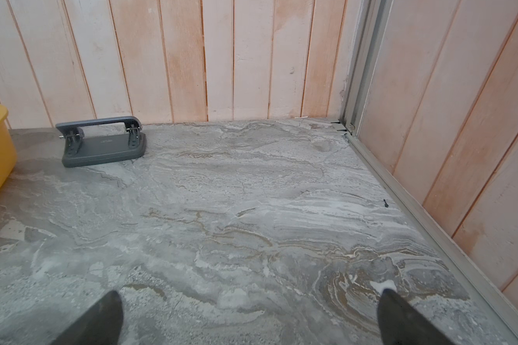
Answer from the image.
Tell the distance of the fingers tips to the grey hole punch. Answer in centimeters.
About 35.5 centimeters from the grey hole punch.
